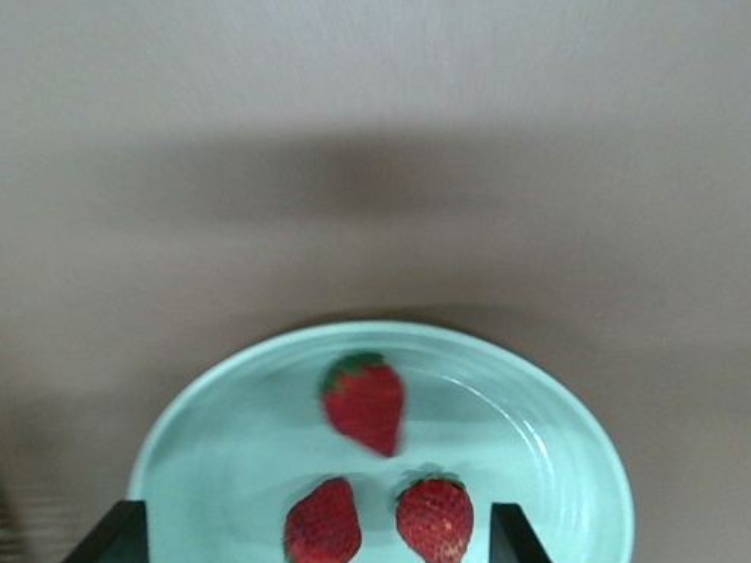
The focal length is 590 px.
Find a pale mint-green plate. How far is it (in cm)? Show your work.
Location: (218, 454)
Endpoints: (129, 485), (629, 485)
Apparent size = 629 − 129 = 500 px
Real size ≈ 19.0 cm
Distance from the camera = focal length × real size ÷ apparent size = 590 × 19.0 ÷ 500 = 22.4 cm
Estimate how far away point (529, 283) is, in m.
0.22
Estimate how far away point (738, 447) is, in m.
0.24
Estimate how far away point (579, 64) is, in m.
0.19
